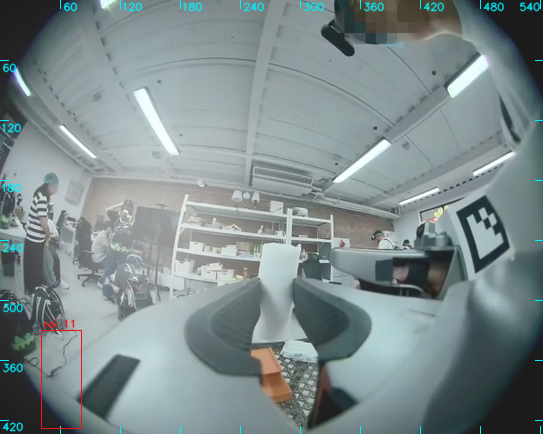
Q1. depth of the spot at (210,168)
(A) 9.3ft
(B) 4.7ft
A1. A

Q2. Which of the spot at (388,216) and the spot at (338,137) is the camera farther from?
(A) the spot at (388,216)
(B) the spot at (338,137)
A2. A

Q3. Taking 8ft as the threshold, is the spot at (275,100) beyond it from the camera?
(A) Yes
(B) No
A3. B

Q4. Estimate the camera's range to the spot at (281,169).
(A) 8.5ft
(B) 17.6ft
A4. A

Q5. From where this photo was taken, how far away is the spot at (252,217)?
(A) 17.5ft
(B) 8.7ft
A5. B

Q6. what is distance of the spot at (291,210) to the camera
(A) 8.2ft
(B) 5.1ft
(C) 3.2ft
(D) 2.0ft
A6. A

